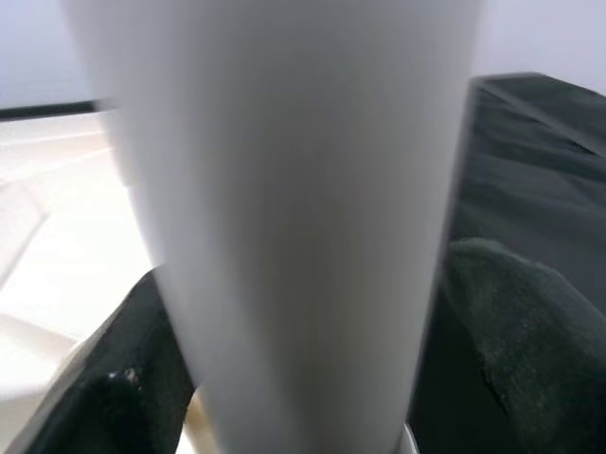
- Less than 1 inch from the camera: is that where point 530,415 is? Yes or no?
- no
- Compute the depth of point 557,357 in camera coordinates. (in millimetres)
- 60 millimetres
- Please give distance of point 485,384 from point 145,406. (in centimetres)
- 6 centimetres
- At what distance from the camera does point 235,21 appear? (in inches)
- 4 inches
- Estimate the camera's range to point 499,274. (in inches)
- 3 inches
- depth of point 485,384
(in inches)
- 3 inches
